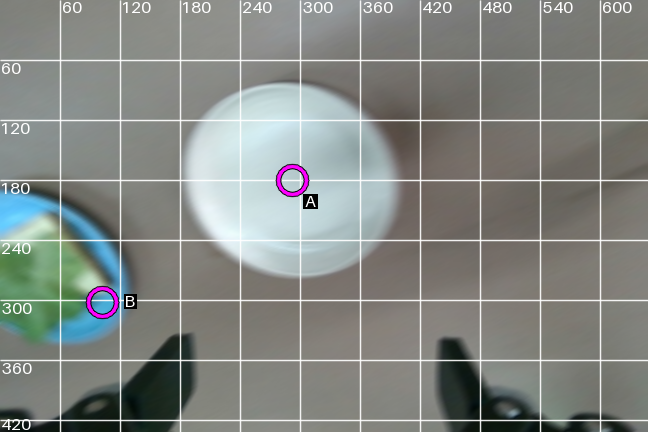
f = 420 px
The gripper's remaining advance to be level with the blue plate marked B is thirty-one centimetres.
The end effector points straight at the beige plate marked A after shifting four centimetres left and four centimetres up.
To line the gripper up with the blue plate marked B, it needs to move twenty-seven centimetres left.
